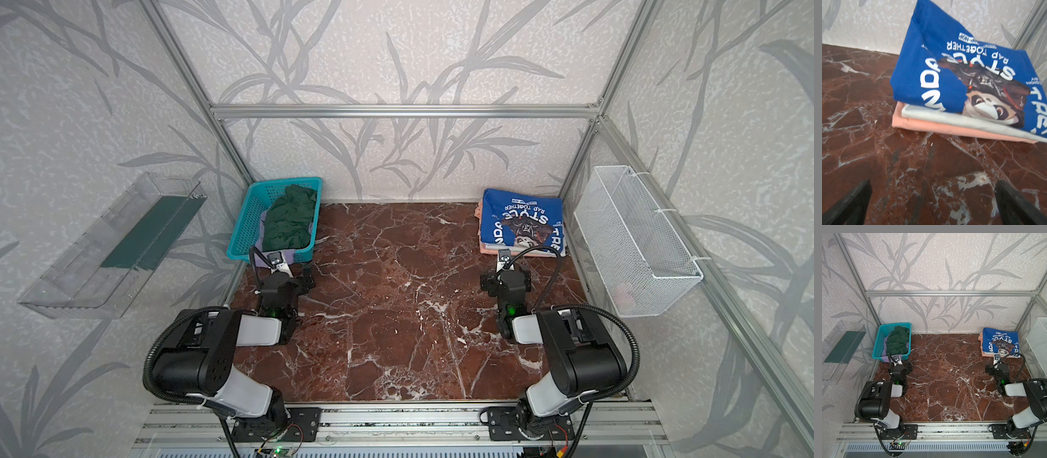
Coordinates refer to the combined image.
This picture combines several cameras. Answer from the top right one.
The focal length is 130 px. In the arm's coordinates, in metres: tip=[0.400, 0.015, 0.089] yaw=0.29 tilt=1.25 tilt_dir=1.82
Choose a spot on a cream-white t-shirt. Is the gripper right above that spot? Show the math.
Cream-white t-shirt: at (950, 119)
Going straight down, the gripper lands at: (920, 208)
Error right in the image ≈ 0.038 m
Error up in the image ≈ 0.101 m
Image right, in the arm's axes = (cos(yaw), sin(yaw)) = (cos(0.29), sin(0.29)) = (0.958, 0.286)
Image up, in the arm's axes = (-sin(yaw), cos(yaw)) = (-0.286, 0.958)
Move = error right × image right + error up × image up = 0.038 × (0.958, 0.286) + 0.101 × (-0.286, 0.958) = (0.008, 0.108) m
Target = tip + move = (0.400, 0.015) + (0.008, 0.108) = (0.408, 0.123) m
Length of the move = √(0.008² + 0.108²) = 0.108 m
Lined up (within 0.02 m)? 0.108 ≥ 0.02, so no
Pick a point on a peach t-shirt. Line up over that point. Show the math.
Peach t-shirt: at (941, 127)
Going straight down, the gripper lands at: (920, 208)
Error right in the image ≈ 0.027 m
Error up in the image ≈ 0.100 m
Image right, in the arm's axes = (cos(yaw), sin(yaw)) = (cos(0.29), sin(0.29)) = (0.958, 0.286)
Image up, in the arm's axes = (-sin(yaw), cos(yaw)) = (-0.286, 0.958)
Move = error right × image right + error up × image up = 0.027 × (0.958, 0.286) + 0.100 × (-0.286, 0.958) = (-0.003, 0.104) m
Target = tip + move = (0.400, 0.015) + (-0.003, 0.104) = (0.397, 0.119) m
Length of the move = √((-0.003)² + 0.104²) = 0.104 m
Lined up before the move (within 0.02 m)? 0.104 ≥ 0.02, so no
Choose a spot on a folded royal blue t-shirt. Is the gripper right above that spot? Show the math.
Folded royal blue t-shirt: at (970, 77)
Going straight down, the gripper lands at: (920, 208)
Error right in the image ≈ 0.072 m
Error up in the image ≈ 0.166 m
Image right, in the arm's axes = (cos(yaw), sin(yaw)) = (cos(0.29), sin(0.29)) = (0.958, 0.286)
Image up, in the arm's axes = (-sin(yaw), cos(yaw)) = (-0.286, 0.958)
Move = error right × image right + error up × image up = 0.072 × (0.958, 0.286) + 0.166 × (-0.286, 0.958) = (0.021, 0.180) m
Target = tip + move = (0.400, 0.015) + (0.021, 0.180) = (0.421, 0.195) m
Length of the move = √(0.021² + 0.180²) = 0.181 m
Lined up (within 0.02 m)? 0.181 ≥ 0.02, so no
